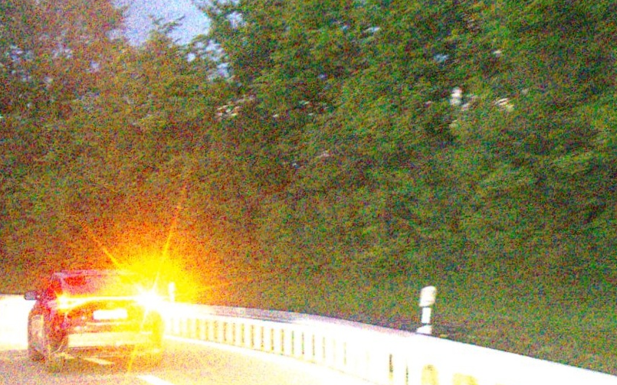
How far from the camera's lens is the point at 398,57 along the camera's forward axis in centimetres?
2726

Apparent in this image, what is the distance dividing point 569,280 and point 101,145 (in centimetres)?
2756

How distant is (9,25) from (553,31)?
33.7m

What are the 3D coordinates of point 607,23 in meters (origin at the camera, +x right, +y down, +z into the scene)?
(5.04, -2.73, 20.98)

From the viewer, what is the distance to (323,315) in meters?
22.9

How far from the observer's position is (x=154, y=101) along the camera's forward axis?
41690 mm

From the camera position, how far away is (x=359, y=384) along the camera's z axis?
1681cm

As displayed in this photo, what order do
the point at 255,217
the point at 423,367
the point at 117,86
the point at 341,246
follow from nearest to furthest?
the point at 423,367, the point at 341,246, the point at 255,217, the point at 117,86

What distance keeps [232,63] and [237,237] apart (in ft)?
16.1

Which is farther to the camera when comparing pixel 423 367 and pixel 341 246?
pixel 341 246

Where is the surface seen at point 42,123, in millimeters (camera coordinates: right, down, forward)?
(-10442, -2546, 49299)

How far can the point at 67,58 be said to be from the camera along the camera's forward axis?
1985 inches

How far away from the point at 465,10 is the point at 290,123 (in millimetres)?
8572

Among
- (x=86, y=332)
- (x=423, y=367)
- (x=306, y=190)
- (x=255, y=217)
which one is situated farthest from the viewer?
(x=255, y=217)

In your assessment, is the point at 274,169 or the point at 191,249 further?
the point at 191,249

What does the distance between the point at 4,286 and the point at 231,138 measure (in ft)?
48.7

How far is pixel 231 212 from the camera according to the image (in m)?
35.8

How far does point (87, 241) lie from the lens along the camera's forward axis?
43527 millimetres

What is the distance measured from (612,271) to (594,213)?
9.39 feet

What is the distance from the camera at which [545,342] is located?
637 inches

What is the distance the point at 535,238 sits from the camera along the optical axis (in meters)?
21.2

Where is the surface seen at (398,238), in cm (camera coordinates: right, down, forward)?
(207, 101, 2857)

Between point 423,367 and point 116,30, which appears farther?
point 116,30
